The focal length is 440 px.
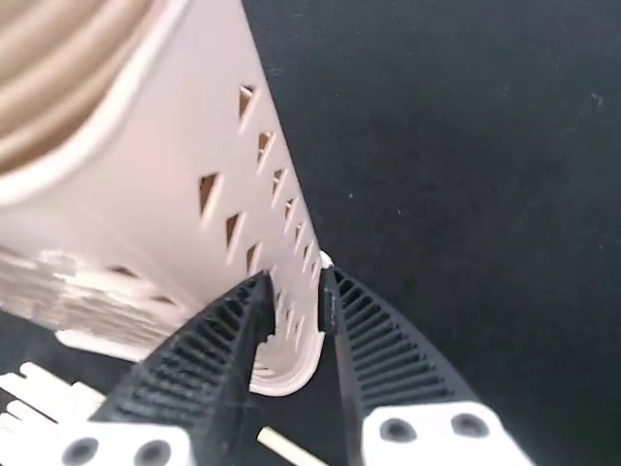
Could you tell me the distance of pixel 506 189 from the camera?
0.22 m

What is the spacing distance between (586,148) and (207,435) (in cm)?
22.5

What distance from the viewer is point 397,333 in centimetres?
10.3

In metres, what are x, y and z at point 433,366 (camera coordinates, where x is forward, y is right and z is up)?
(0.093, 0.027, -0.029)

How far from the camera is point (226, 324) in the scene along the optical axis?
0.356ft

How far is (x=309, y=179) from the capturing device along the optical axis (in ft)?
0.82

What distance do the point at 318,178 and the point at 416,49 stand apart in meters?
0.11

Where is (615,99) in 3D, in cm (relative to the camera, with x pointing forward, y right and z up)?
(23.0, 16.2, 6.7)

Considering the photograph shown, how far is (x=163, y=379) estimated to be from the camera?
0.295ft

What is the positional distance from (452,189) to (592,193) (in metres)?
0.06

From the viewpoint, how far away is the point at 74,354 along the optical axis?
224mm

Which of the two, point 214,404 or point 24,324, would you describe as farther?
point 24,324

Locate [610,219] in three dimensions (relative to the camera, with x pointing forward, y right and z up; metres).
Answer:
(0.200, 0.138, 0.003)

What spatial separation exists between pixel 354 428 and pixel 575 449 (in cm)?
12.5

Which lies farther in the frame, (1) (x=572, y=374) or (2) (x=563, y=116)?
(2) (x=563, y=116)

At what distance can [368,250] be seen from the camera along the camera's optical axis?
21.9 cm

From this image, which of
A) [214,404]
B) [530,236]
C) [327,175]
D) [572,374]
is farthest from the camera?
[327,175]

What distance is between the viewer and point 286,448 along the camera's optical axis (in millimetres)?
182

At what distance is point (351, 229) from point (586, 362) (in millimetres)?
114

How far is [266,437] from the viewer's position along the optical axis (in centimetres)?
18.5

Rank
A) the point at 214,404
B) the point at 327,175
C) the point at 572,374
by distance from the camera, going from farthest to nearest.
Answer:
1. the point at 327,175
2. the point at 572,374
3. the point at 214,404

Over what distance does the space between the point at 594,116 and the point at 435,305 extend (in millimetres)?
132

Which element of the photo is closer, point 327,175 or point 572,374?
point 572,374
